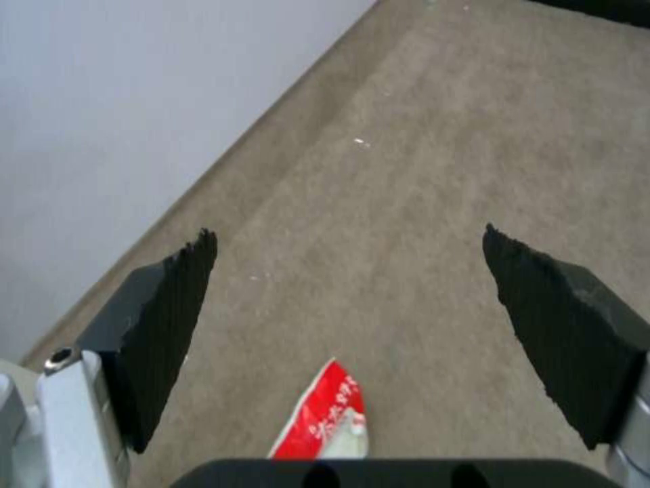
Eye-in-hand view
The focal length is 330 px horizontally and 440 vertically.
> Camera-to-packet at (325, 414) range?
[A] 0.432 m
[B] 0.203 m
[A] 0.432 m
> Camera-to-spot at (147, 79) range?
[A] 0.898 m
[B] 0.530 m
[B] 0.530 m
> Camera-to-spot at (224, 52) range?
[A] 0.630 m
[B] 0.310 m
[A] 0.630 m
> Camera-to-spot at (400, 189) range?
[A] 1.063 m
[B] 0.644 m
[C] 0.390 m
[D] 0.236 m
[B] 0.644 m
